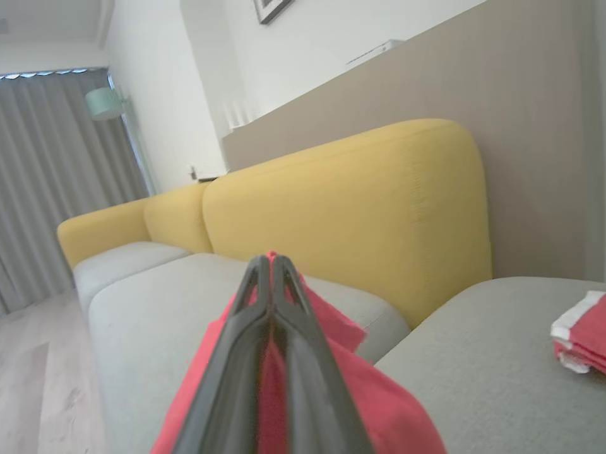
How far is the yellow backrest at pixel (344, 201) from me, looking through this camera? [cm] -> Estimated at 75.5 centimeters.
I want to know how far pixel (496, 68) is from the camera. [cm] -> It's 71.3 centimeters away.
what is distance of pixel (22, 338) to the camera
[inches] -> 68.6 inches from the camera.
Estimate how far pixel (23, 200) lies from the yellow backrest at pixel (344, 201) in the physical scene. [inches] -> Straight line: 125.0 inches.
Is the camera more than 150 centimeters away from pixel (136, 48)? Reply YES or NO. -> YES
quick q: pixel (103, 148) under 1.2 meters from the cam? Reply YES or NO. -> NO
